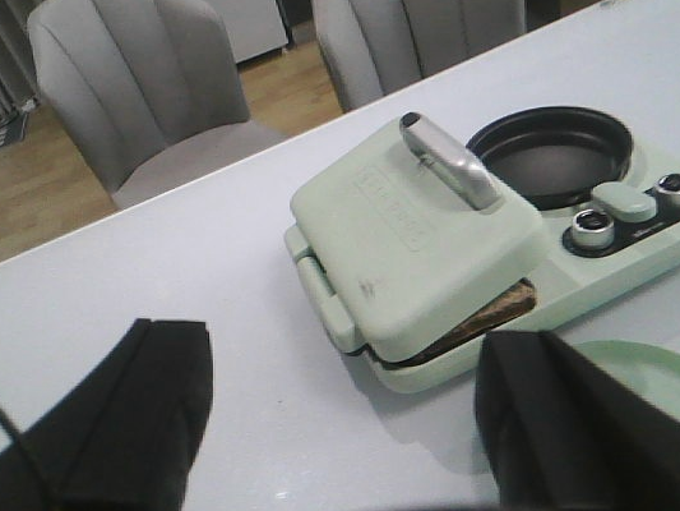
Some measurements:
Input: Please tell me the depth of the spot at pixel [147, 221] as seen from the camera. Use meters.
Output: about 0.883 m
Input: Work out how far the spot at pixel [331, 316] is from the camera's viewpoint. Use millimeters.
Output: about 521 mm
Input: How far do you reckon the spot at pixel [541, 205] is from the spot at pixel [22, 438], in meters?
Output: about 0.556 m
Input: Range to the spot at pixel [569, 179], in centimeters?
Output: about 61.6 cm
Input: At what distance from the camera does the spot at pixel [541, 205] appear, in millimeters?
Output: about 583 mm
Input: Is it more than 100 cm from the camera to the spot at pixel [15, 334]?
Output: no
